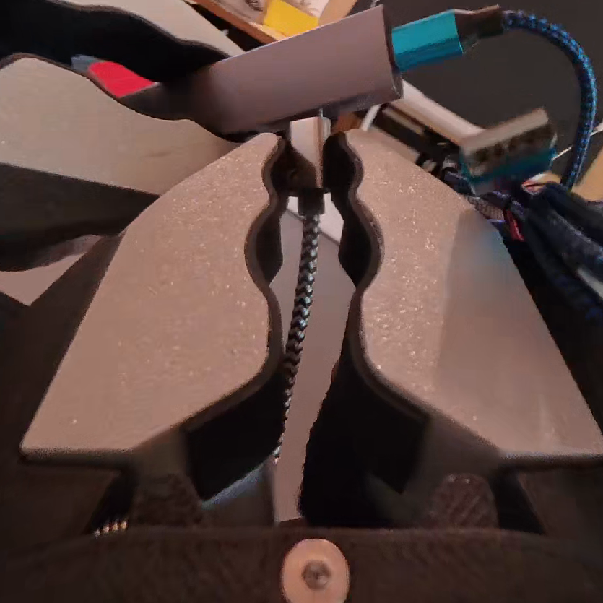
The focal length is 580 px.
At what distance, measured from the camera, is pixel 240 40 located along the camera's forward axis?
6.136 feet

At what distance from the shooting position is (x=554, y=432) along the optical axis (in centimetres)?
7.0

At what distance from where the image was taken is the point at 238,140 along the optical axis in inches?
5.64

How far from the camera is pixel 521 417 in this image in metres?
0.072

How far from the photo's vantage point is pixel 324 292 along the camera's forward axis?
1.580ft

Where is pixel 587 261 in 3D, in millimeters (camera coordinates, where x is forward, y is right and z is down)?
(80, 40, -6)

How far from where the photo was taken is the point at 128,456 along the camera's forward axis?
0.069 m

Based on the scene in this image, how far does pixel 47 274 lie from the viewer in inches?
12.95

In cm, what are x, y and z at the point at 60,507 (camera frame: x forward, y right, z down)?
(6.5, -2.4, 1.9)

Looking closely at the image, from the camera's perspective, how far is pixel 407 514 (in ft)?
0.692

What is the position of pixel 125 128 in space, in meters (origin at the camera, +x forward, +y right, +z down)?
(0.118, -0.037, -0.037)

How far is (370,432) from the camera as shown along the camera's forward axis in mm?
78
